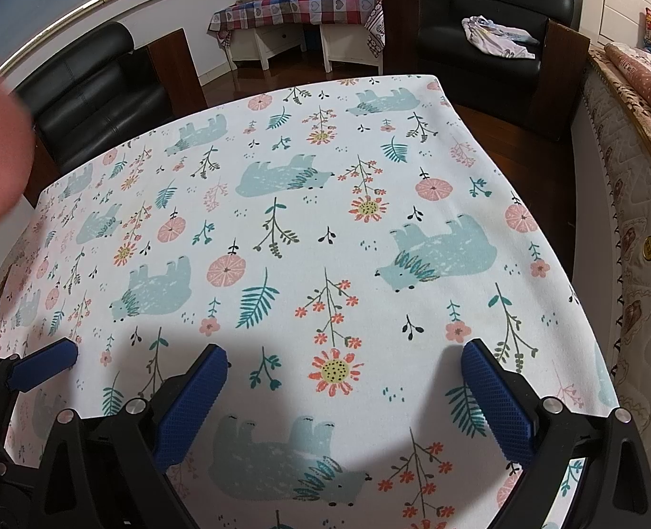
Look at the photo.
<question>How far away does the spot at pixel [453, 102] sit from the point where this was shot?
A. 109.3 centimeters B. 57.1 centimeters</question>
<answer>A</answer>
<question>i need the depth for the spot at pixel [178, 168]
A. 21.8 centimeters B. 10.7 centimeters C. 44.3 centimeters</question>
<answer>A</answer>
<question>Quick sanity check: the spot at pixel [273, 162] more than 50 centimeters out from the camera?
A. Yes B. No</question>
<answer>B</answer>
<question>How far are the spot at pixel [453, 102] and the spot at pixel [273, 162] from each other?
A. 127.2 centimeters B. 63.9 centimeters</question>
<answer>A</answer>
